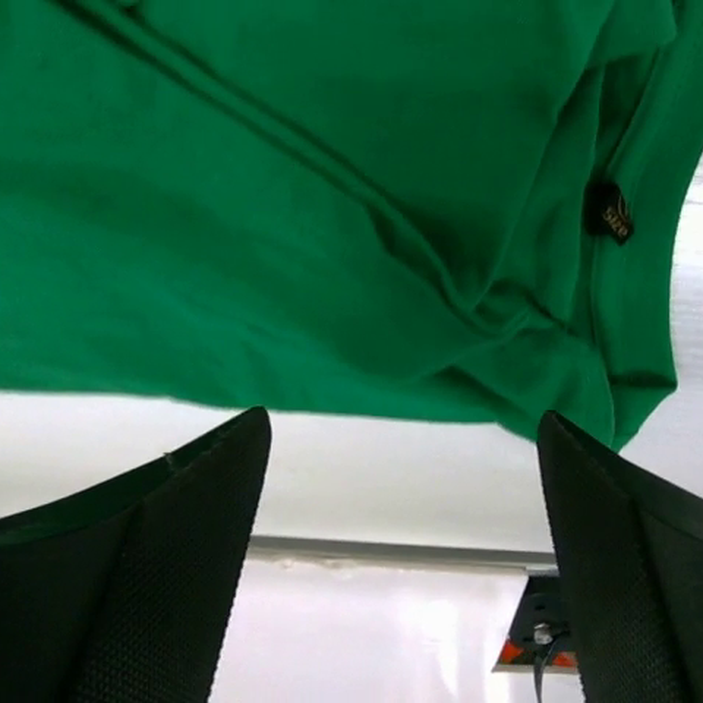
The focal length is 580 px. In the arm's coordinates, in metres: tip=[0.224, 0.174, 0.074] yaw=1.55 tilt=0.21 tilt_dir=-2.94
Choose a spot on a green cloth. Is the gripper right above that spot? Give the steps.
Green cloth: pixel (309, 205)
Going straight down, the gripper lands at: (414, 319)
Gap right in the picture: about -0.030 m
Gap up in the picture: about 0.037 m
Picture right, in the arm's axes = (cos(yaw), sin(yaw)) = (cos(1.55), sin(1.55)) = (0.021, 1.000)
Picture up, in the arm's axes = (-sin(yaw), cos(yaw)) = (-1.000, 0.021)
Move = gap right * picture right + gap up * picture up = -0.030 * (0.021, 1.000) + 0.037 * (-1.000, 0.021) = (-0.038, -0.029) m
New position = tip + move = (0.224, 0.174) + (-0.038, -0.029) = (0.186, 0.145) m
Length of the move = sqrt((-0.038)^2 + (-0.029)^2) = 0.048 m
Lined up (within 0.02 m)? 0.048 >= 0.02, so no
